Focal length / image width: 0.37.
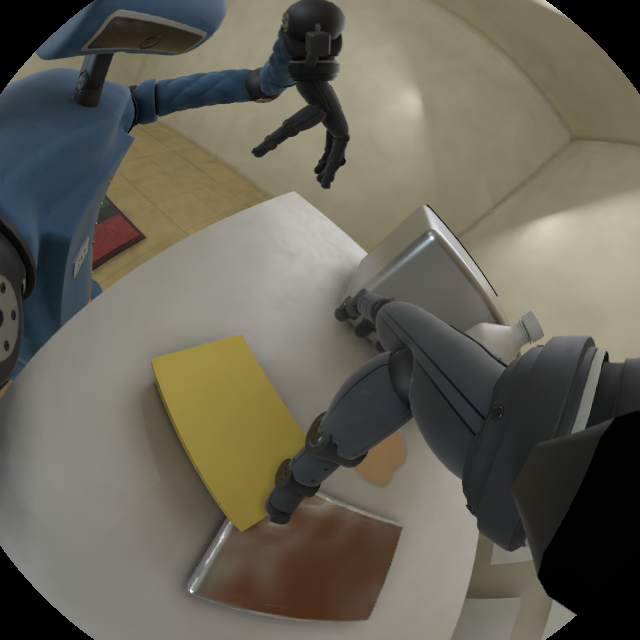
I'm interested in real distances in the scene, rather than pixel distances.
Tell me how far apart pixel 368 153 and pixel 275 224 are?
1871mm

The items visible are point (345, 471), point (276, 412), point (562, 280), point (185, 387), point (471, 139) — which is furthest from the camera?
point (471, 139)

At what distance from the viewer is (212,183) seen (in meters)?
1.77

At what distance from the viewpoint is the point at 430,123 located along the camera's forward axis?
4.254ft

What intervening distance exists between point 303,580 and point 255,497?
0.11 m

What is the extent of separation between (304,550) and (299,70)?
19.02 inches

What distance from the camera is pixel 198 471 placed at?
0.12 meters

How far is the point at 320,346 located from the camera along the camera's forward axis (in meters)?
0.29

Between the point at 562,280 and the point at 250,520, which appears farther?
the point at 562,280

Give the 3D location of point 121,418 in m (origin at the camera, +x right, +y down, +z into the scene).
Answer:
(-0.151, 0.075, 0.123)

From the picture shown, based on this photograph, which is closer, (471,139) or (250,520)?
(250,520)

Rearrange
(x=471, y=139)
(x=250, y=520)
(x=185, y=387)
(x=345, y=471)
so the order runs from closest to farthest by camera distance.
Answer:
(x=250, y=520) → (x=185, y=387) → (x=345, y=471) → (x=471, y=139)

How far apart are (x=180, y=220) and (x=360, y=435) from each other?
5.831 feet

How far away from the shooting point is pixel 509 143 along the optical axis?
110.3 cm

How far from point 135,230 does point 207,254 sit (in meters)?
1.37

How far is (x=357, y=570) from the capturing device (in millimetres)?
135

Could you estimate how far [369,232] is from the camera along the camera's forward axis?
83.10 inches

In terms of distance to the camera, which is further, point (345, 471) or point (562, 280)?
point (562, 280)

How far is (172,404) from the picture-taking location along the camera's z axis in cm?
12.6

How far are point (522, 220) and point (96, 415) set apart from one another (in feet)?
6.55

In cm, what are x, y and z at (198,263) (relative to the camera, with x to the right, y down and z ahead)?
(-13.8, -6.4, 23.9)

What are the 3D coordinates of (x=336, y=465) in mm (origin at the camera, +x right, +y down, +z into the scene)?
(8, 68, 96)

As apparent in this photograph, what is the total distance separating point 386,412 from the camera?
0.260 feet
